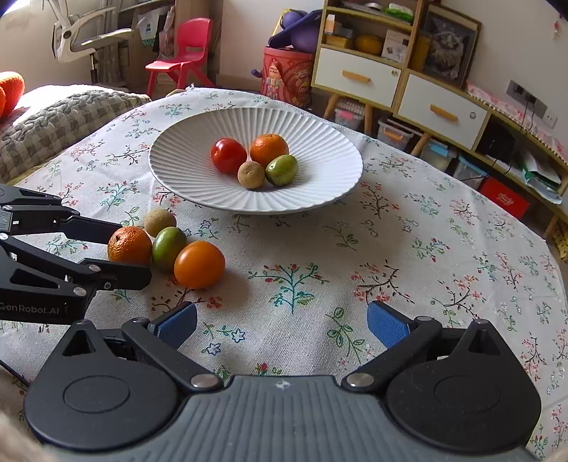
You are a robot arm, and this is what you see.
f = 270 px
Looking at the frame, which way is the red tomato at (227, 153) from the orange tomato at (200, 263), up or down?
Options: down | up
up

Would a 0.015 metres gap between the fingers be too small for the green oval fruit at (280, 170)?
Options: Yes | No
Yes

Work out the camera-relative left/right, up/down and forward/back move that takes the red tomato at (227, 153) to the spot where the white ribbed plate at (330, 164) is.
Options: left: 0.103 metres; down: 0.007 metres; forward: 0.014 metres | right: 0.103 metres; down: 0.007 metres; forward: 0.014 metres
right: 0.103 metres; down: 0.007 metres; forward: 0.014 metres

